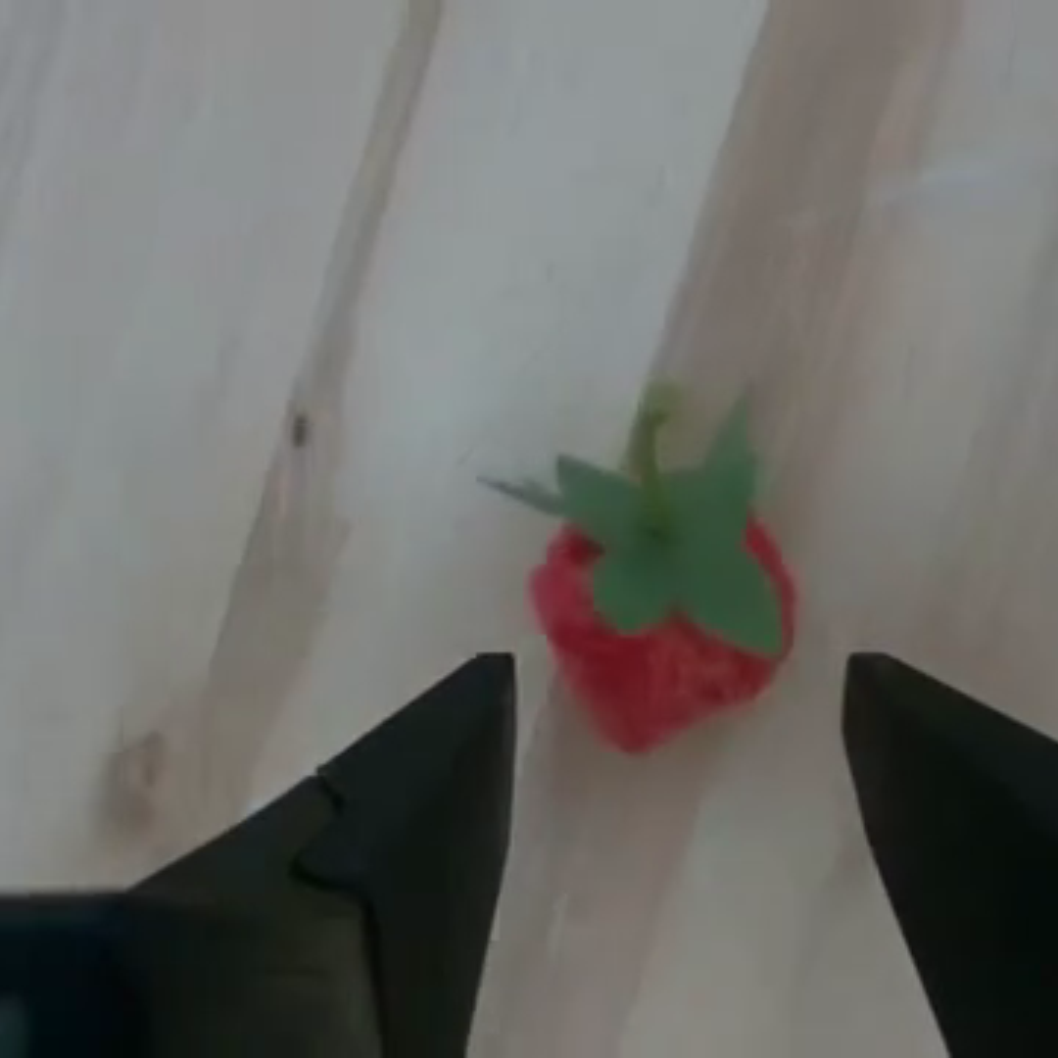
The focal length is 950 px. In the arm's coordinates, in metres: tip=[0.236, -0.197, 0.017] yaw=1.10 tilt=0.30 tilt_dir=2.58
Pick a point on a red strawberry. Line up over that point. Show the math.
Red strawberry: at (653, 603)
Spot straight below the gripper: (673, 672)
Offset right in the image ≈ -0.002 m
Offset up in the image ≈ 0.009 m
Image right, in the arm's axes = (cos(yaw), sin(yaw)) = (cos(1.10), sin(1.10)) = (0.454, 0.891)
Image up, in the arm's axes = (-sin(yaw), cos(yaw)) = (-0.891, 0.454)
Move = offset right · image right + offset up · image up = -0.002 · (0.454, 0.891) + 0.009 · (-0.891, 0.454) = (-0.009, 0.002) m
Goal = tip + move = (0.236, -0.197) + (-0.009, 0.002) = (0.227, -0.195) m
Length of the move = √((-0.009)² + 0.002²) = 0.009 m
Already lined up (within 0.02 m)? 0.009 < 0.02, so yes
